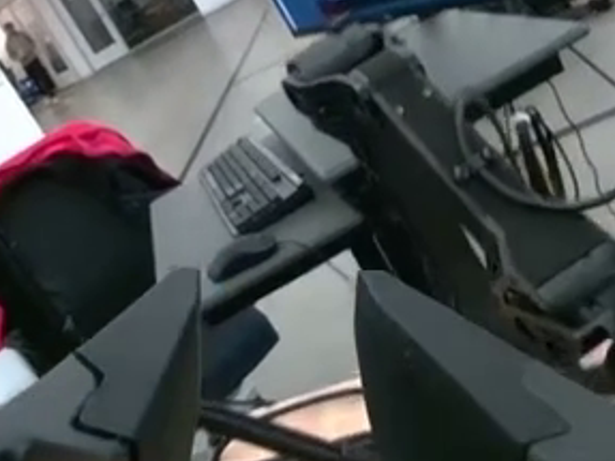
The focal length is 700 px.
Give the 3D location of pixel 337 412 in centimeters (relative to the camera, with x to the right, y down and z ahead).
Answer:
(3.1, 20.8, 82.7)

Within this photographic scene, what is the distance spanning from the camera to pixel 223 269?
1095mm

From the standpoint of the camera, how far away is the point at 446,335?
0.273ft

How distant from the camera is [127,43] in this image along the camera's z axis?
5772mm

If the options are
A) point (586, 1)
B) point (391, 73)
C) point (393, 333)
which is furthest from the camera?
point (586, 1)

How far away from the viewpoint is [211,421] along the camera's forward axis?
673 millimetres

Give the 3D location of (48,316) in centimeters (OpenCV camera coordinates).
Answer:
(-24.2, 8.0, 62.9)

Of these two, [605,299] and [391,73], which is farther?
[391,73]

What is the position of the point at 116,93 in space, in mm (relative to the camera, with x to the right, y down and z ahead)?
(-1618, -1160, 5673)

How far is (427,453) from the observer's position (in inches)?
3.21

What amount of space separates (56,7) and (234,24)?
159.1cm

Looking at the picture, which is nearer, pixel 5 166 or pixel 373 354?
pixel 373 354

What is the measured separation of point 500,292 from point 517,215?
0.048 m

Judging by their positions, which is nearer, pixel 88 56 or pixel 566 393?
pixel 566 393

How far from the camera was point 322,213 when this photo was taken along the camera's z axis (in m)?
1.135

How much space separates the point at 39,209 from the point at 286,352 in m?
1.129

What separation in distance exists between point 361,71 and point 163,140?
14.846 feet

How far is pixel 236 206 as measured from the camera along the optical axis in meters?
1.260

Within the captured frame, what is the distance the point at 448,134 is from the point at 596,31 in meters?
3.556

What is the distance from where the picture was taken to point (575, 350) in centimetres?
40.1

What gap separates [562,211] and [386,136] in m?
0.125

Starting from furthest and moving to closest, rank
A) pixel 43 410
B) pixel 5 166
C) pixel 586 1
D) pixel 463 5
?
pixel 586 1 → pixel 5 166 → pixel 463 5 → pixel 43 410

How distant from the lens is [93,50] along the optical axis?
5644mm
